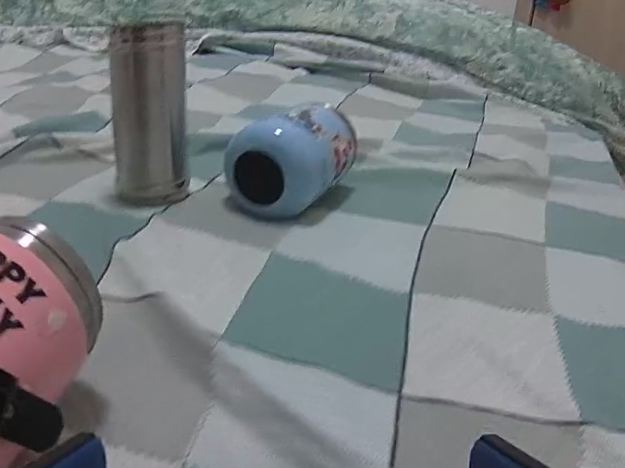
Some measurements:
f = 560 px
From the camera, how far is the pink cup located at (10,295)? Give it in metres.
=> That's 0.178 metres.
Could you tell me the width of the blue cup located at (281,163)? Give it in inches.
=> I'd say 2.9 inches.
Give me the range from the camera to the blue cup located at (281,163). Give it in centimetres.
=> Estimated at 39.4 centimetres.
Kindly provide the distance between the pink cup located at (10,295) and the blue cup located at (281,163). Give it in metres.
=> It comes to 0.255 metres.
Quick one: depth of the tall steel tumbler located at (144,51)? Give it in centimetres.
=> It's roughly 36.9 centimetres from the lens.
